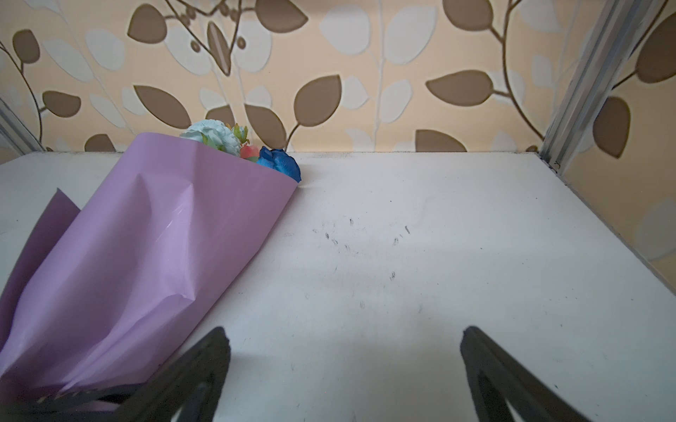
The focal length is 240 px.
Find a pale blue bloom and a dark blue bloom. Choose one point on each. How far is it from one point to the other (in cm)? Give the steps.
Pale blue bloom: at (210, 132), depth ≈ 32.4 cm
Dark blue bloom: at (275, 159), depth ≈ 33.3 cm
Difference in the image plane ≈ 9.4 cm
Depth difference = 33.3 − 32.4 = 0.9 cm
Straight-line distance = √(difference in the image plane² + depth difference²) = √(9.4² + 0.9²) = 9.4 cm
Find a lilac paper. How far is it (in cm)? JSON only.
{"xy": [174, 222], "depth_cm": 19.3}
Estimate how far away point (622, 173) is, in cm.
32.9
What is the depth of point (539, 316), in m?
0.200
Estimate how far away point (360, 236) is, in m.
0.285
